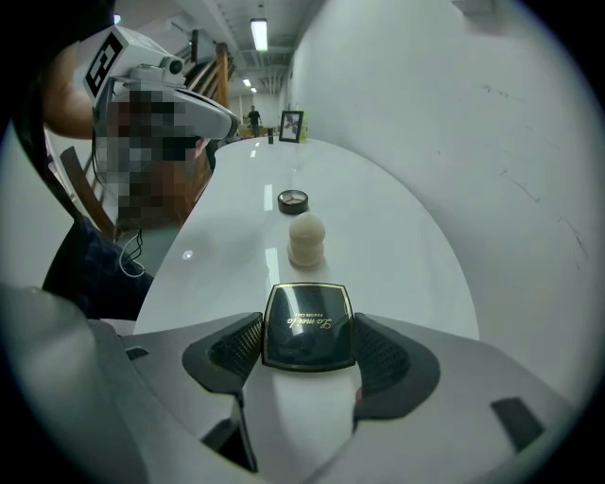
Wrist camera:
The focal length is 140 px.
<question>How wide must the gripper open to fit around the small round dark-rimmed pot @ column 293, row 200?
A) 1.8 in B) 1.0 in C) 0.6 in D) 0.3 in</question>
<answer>A)</answer>
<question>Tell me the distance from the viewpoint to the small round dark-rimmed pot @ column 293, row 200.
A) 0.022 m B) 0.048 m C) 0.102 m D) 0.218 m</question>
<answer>D)</answer>
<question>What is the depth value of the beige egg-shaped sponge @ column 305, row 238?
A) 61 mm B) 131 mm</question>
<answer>B)</answer>
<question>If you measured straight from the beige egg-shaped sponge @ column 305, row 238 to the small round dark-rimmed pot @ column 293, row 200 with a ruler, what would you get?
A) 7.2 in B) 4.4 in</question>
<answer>B)</answer>
